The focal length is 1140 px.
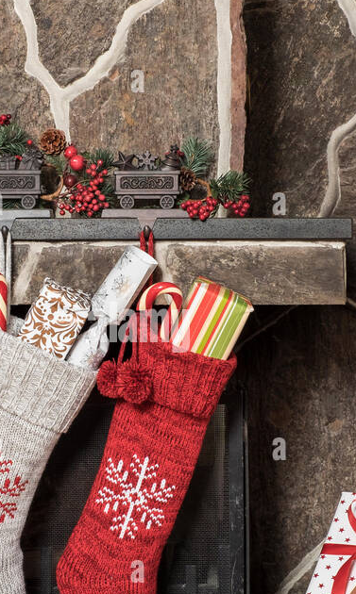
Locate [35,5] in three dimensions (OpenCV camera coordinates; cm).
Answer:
(-26, -52, 208)

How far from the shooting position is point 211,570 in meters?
1.98

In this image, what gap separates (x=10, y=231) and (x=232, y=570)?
27.5 inches

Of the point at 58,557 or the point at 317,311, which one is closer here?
the point at 58,557

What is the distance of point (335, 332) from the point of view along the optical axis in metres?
2.41

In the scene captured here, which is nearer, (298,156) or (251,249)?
(251,249)

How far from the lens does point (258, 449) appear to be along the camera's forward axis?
2.40m

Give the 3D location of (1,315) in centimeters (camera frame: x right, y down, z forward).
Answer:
(-29, 3, 186)

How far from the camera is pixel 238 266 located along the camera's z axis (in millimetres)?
1893

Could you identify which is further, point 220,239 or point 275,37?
point 275,37

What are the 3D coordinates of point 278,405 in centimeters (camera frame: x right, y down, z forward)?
(21, 23, 240)

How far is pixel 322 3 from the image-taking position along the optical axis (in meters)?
2.46

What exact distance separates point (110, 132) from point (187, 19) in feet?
0.80

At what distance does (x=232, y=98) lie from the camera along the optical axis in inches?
81.0

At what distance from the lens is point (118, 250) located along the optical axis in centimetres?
191

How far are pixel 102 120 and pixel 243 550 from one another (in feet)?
2.64

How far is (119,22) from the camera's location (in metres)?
2.08

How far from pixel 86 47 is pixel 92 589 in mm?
961

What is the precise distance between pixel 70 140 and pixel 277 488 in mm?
859

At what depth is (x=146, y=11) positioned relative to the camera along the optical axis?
2076 millimetres

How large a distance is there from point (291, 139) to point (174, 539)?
0.92 m
